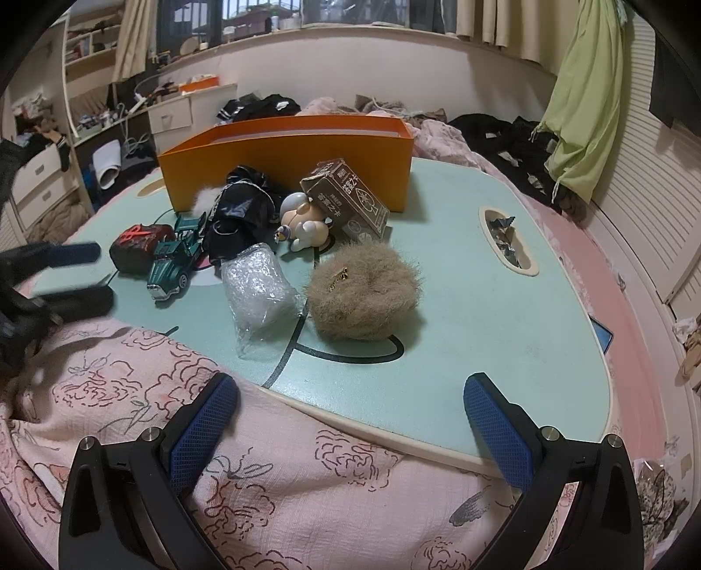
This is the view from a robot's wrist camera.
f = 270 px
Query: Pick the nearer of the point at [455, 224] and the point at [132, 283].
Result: the point at [132, 283]
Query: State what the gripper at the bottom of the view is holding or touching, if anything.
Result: The gripper isn't holding anything; its jaws are open and empty.
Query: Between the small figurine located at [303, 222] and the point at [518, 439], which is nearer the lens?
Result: the point at [518, 439]
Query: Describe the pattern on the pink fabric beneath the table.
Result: Outlined roses
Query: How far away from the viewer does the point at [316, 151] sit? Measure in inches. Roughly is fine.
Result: 8 in
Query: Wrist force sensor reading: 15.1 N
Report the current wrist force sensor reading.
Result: The wrist force sensor reads 15.1 N.
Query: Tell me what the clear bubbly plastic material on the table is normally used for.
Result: Protecting items in packaging
